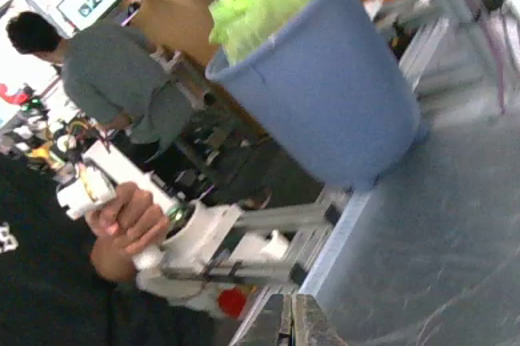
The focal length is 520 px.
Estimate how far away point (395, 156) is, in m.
0.79
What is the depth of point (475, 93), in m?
0.80
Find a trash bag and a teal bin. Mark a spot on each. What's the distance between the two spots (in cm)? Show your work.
Trash bag: at (248, 13), depth: about 65.9 cm
Teal bin: at (324, 87), depth: about 69.5 cm
Gap across the image: about 13.0 cm
Depth gap = 69.5 - 65.9 = 3.6 cm
Total distance = sqrt(gap across the image^2 + depth gap^2) = sqrt(13.0^2 + 3.6^2) = 13.5 cm
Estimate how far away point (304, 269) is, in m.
0.79
